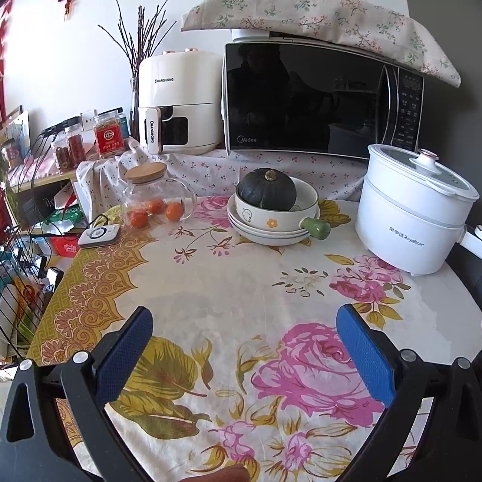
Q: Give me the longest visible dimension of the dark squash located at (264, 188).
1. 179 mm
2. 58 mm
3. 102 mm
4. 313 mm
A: 3
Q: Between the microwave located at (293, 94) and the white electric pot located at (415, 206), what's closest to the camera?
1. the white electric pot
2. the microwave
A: 1
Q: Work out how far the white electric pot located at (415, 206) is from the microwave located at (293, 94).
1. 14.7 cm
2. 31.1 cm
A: 2
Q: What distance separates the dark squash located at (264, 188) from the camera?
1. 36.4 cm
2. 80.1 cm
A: 1
